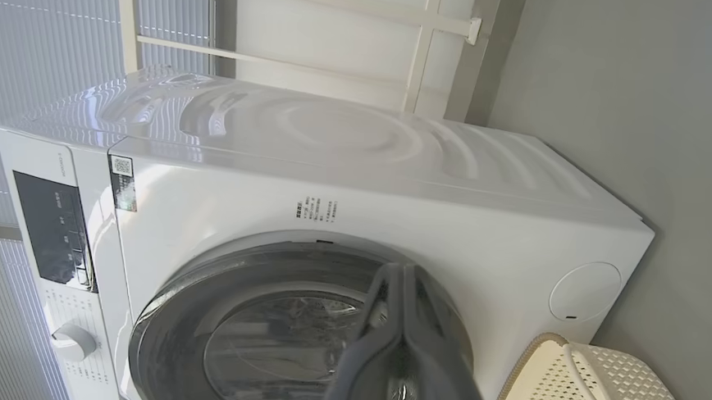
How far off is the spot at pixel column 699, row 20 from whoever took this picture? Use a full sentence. Relative to the camera, the spot at pixel column 699, row 20 sits at a depth of 0.479 m.
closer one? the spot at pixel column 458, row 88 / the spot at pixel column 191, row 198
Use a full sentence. Between the spot at pixel column 458, row 88 and the spot at pixel column 191, row 198, the lens is nearest to the spot at pixel column 191, row 198.
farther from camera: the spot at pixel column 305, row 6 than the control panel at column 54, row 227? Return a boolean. True
